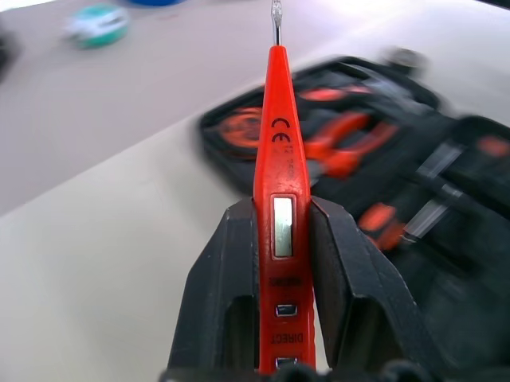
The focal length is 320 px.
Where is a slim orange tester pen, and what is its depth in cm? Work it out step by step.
Location: (280, 198)
Edge pixels: (254, 187), (309, 185)
Apparent size = sqrt((309 - 254)^2 + (187 - 185)^2) = 55 px
True size ≈ 1.6 cm
Distance from the camera = focal length * true size / apparent size = 320 * 1.6 / 55 = 9.3 cm
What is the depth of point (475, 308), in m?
0.197
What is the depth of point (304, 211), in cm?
9.0
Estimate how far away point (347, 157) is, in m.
0.251
